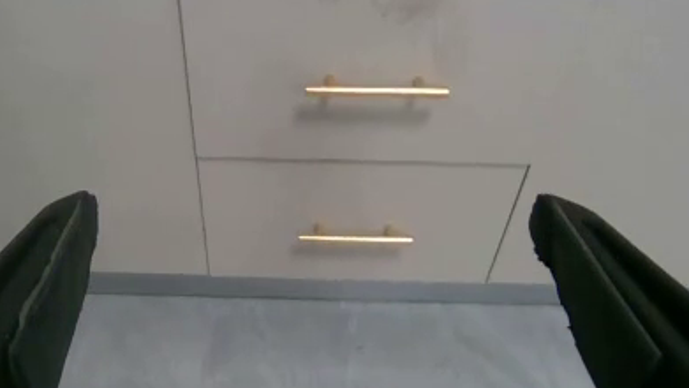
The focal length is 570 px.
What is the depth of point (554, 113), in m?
0.628
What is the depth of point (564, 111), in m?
0.626
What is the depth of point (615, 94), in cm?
61.1
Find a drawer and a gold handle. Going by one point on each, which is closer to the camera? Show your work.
Drawer: at (444, 205), depth: about 71.8 cm
Gold handle: at (323, 90), depth: about 59.6 cm
Depths: 59.6 < 71.8
Closer to the camera: gold handle
